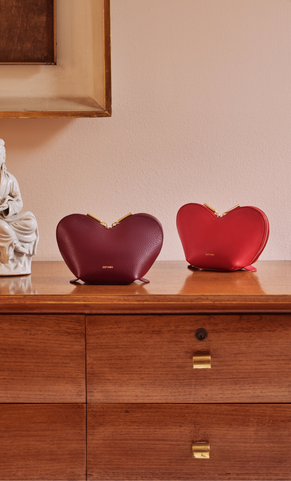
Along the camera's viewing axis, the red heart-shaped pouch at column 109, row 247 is 85 centimeters out.
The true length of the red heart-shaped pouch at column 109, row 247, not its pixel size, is 17 centimeters.
